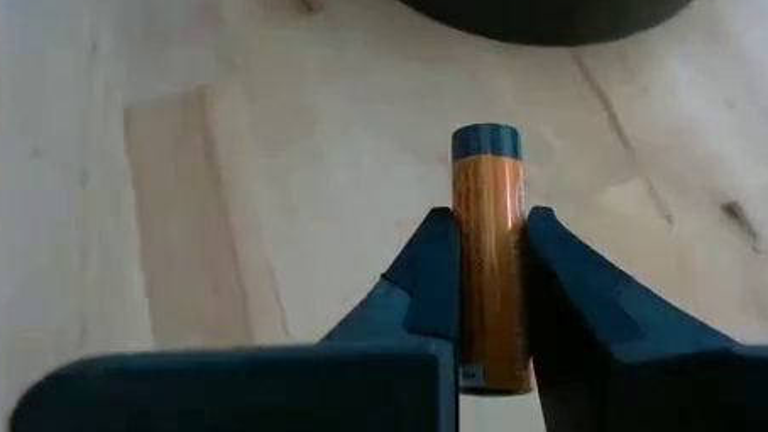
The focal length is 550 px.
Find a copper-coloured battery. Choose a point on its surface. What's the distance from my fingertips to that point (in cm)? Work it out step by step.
Where the fingertips would meet: at (500, 238), depth ≈ 10.9 cm
Copper-coloured battery: at (488, 166), depth ≈ 10.2 cm
Ahead = object depth - fingertip depth = 10.2 - 10.9 = -0.7 cm
Right of the fingertips ≈ -0.3 cm
Down from the fingertips ≈ -1.4 cm
Total distance = √(ahead² + right² + down²) = √((-0.7)² + (-0.3)² + (-1.4)²) = 1.6 cm
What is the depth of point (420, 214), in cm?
19.3
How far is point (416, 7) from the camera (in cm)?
23.3
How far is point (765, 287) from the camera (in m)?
0.188
